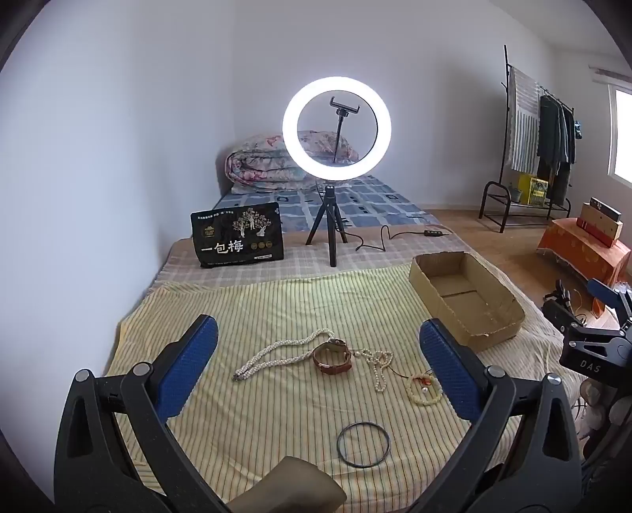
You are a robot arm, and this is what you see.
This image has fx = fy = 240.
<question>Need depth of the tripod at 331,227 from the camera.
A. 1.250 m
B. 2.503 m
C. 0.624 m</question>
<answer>C</answer>
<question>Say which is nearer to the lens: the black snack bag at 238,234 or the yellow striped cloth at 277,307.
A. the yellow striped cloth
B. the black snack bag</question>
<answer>A</answer>
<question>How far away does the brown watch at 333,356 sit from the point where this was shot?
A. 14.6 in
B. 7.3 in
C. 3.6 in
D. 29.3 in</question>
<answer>A</answer>
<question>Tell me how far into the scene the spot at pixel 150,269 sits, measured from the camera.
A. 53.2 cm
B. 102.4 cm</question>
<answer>A</answer>
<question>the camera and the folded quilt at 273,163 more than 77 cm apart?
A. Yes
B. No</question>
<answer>A</answer>
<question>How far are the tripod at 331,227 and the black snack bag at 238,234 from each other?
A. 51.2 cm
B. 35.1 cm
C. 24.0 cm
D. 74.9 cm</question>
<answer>C</answer>
